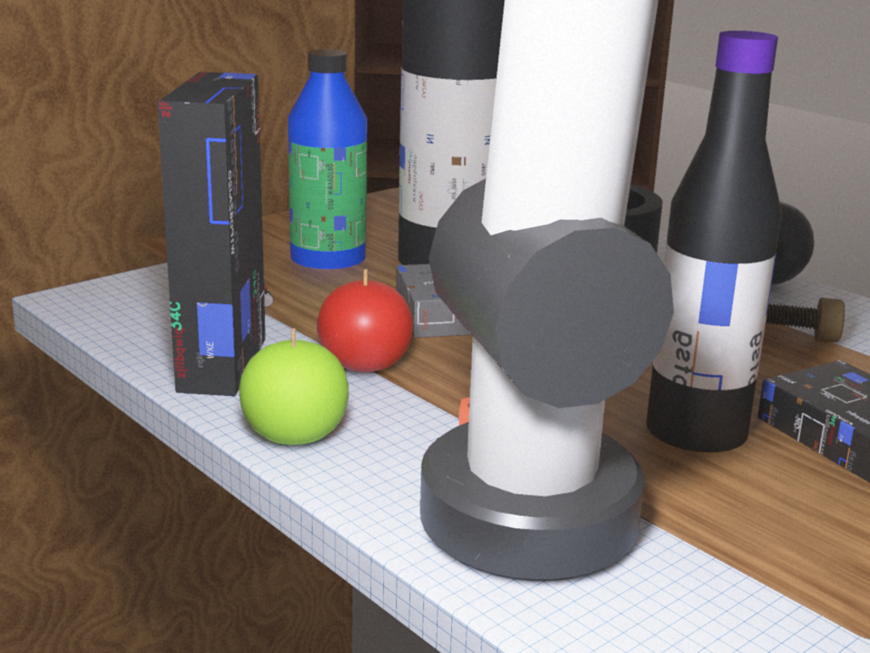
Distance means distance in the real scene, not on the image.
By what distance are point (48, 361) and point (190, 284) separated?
1.897 feet

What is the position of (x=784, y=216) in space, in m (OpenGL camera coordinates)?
(0.268, 0.084, -0.903)

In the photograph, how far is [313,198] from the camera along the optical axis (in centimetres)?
91.5

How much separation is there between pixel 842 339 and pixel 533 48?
450 millimetres

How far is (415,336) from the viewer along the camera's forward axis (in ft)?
2.67

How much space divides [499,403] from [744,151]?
0.20 metres

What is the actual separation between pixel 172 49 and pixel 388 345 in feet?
1.96

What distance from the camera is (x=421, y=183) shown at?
0.91 metres

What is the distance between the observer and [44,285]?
3.888ft

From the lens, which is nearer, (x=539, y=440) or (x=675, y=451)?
(x=539, y=440)

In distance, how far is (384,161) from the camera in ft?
8.92

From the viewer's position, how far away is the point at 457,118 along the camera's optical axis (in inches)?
34.61

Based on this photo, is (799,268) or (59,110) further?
(59,110)

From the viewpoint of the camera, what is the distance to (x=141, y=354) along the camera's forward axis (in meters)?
0.78

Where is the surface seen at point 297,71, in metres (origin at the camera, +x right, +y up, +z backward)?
(-0.152, 0.283, -1.307)

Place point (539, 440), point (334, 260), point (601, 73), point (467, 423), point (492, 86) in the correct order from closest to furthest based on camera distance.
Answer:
point (601, 73) → point (539, 440) → point (467, 423) → point (492, 86) → point (334, 260)

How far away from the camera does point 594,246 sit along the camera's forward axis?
1.637 feet

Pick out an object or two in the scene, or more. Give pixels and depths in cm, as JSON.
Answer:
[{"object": "bottle", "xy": [720, 260], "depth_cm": 63.2}, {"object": "box", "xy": [213, 229], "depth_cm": 68.4}]
